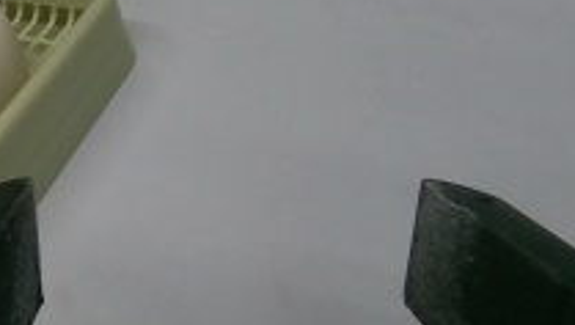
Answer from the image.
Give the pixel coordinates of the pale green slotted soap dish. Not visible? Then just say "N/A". <78, 42>
